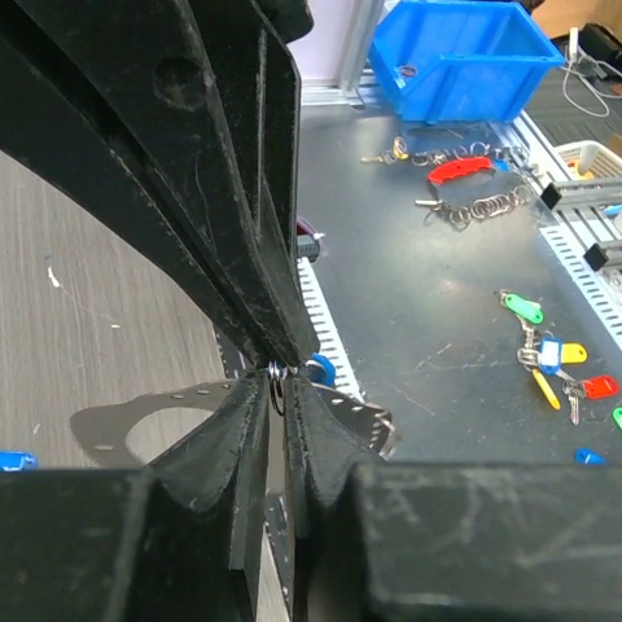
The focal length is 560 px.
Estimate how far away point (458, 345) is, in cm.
62.1
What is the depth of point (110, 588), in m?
0.030
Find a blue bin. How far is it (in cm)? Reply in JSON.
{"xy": [455, 39], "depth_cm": 89.1}
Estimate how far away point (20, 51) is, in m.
0.081
